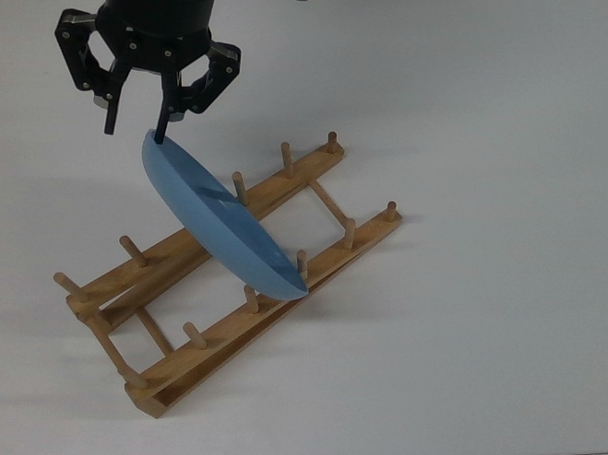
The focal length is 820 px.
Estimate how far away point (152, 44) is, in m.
0.613
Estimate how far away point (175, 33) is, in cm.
58.1
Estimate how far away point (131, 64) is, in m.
0.617
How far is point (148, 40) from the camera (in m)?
0.611
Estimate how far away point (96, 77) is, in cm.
63.8
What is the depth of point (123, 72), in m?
0.622
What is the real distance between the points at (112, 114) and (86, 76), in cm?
4.2
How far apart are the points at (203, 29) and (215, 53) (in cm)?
3.2
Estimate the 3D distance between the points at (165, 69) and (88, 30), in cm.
6.3
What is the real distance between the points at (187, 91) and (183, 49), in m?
0.053
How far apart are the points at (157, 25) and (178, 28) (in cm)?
1.5
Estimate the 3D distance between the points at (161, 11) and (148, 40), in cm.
5.2
